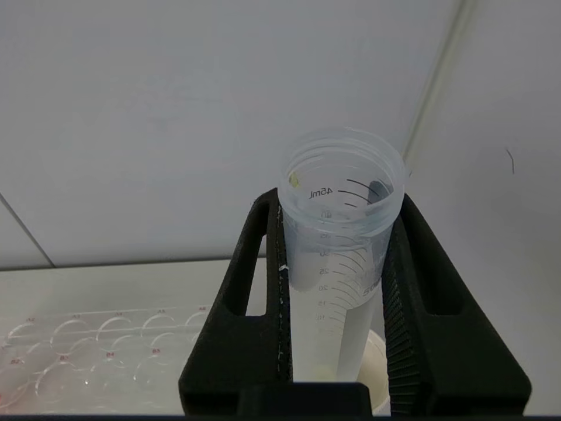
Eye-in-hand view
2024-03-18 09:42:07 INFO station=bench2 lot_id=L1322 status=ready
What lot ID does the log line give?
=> L1322
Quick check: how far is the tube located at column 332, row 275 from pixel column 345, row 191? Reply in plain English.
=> The 3D distance between the tube located at column 332, row 275 and pixel column 345, row 191 comes to 4.4 centimeters.
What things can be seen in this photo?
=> A black gripper, a clear plastic tube with printed markings, a clear plastic piece with rounded shapes at the left, and pale wall panels.
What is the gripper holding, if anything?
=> A clear plastic tube with volume markings.
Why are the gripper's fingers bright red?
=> They aren't red; they are black.
